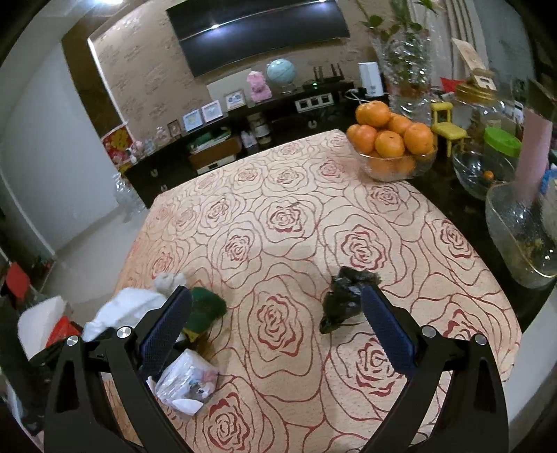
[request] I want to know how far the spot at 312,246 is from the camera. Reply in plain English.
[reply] The z-distance from the camera to the spot at 312,246 is 302 mm.
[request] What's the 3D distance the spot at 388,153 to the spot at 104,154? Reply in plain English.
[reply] Straight-line distance, the spot at 388,153 to the spot at 104,154: 2296 mm.
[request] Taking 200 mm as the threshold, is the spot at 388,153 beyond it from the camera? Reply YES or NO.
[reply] YES
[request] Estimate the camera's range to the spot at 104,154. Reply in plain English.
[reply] Looking through the camera, the spot at 104,154 is about 1501 mm away.
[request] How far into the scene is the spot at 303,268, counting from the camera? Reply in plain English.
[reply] The range from the camera to the spot at 303,268 is 278 mm.
